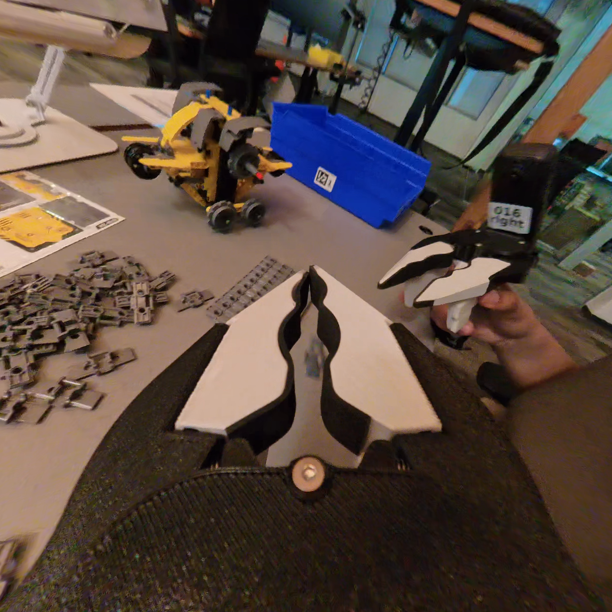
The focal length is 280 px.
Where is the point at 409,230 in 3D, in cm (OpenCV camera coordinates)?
(21.2, -15.6, 55.6)

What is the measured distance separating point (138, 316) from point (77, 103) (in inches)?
19.12

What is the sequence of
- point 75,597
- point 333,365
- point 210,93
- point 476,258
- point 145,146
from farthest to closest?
point 210,93
point 145,146
point 476,258
point 333,365
point 75,597

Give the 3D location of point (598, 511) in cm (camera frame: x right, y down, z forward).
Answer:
(19.2, 13.4, 18.0)

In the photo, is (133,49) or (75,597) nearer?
(75,597)

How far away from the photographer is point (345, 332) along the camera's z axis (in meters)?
0.092

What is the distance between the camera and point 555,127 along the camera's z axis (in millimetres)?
1966

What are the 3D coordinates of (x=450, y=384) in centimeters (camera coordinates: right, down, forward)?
(3.9, 2.1, 7.4)

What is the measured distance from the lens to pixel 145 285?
0.794 ft

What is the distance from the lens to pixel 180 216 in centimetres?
35.1

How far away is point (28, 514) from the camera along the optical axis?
0.480 feet

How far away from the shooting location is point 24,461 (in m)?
0.159

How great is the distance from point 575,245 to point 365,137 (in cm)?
472.2

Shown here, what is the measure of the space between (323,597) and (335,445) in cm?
19.1

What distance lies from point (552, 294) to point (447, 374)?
11.139 ft

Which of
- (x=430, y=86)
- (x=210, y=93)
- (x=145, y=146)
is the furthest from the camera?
(x=430, y=86)

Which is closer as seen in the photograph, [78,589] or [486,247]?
[78,589]

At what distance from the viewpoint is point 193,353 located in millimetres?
85

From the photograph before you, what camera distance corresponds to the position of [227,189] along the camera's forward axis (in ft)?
1.160

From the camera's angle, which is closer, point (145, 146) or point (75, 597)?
point (75, 597)

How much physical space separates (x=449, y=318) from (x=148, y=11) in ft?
1.612

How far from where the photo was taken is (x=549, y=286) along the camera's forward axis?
266.5 cm

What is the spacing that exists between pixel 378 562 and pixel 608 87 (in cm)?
688.3
